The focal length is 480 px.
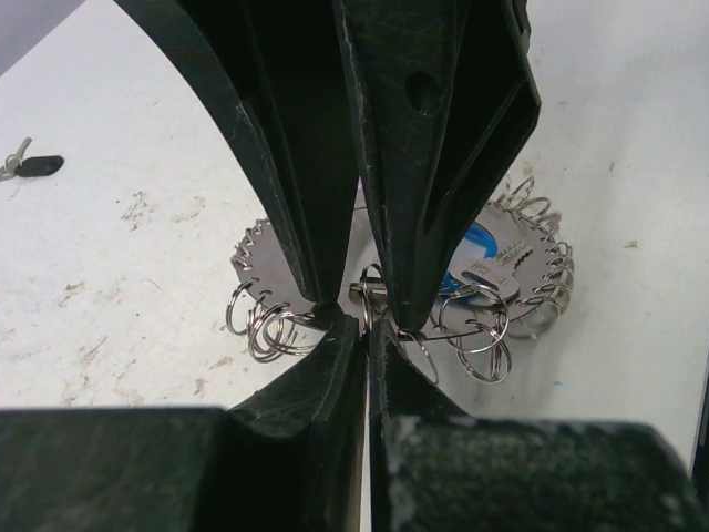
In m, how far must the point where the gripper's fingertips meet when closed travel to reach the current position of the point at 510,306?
0.06

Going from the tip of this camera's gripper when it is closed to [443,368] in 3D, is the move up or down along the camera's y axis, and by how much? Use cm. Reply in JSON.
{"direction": "down", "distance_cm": 2.8}

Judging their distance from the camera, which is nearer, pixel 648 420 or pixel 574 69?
pixel 648 420

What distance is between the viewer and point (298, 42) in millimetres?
128

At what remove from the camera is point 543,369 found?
0.656 feet

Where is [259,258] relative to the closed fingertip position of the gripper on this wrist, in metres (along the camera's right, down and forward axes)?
(-0.043, -0.022, 0.053)

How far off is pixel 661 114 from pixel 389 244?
218 mm

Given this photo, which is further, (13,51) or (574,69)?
(13,51)

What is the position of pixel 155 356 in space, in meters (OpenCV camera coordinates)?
(-0.110, 0.050, 0.271)

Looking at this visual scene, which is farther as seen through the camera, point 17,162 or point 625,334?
point 17,162

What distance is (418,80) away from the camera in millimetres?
95

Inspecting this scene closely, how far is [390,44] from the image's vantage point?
9.0 cm

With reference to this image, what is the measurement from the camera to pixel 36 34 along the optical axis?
60.9 cm

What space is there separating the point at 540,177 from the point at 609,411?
128 millimetres

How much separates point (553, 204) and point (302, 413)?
208 millimetres

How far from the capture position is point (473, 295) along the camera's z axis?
174mm

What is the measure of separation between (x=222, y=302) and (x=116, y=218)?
132 millimetres

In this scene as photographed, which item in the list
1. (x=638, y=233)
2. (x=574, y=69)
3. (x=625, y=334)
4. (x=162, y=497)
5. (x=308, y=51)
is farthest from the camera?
(x=574, y=69)

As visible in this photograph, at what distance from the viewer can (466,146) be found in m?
0.13

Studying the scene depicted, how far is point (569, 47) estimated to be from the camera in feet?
0.99

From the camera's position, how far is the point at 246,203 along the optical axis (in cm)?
31.7

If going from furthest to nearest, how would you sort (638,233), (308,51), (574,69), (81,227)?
(81,227) → (574,69) → (638,233) → (308,51)

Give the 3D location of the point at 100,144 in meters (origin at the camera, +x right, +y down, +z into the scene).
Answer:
(-0.213, -0.102, 0.416)

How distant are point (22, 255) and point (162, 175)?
116 mm

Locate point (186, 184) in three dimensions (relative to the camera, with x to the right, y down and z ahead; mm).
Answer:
(-118, -58, 348)

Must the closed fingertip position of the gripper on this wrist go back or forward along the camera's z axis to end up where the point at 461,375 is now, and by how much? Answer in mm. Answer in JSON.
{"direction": "forward", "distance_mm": 61}

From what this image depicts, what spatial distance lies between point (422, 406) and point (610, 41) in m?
0.31
